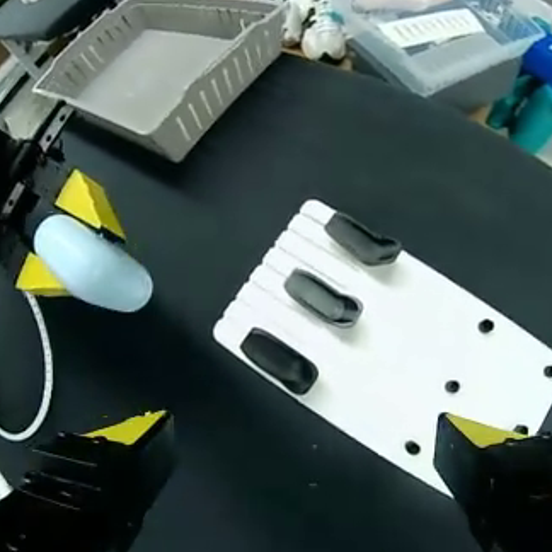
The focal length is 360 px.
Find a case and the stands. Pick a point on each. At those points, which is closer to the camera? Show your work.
Case: at (91, 266), depth ~ 11.4 cm
Stands: at (324, 295), depth ~ 28.3 cm
Depths: 11.4 < 28.3
Closer: case
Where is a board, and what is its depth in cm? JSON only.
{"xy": [435, 372], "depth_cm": 28.2}
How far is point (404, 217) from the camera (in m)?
0.331
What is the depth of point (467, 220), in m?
0.323
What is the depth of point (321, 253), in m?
0.323
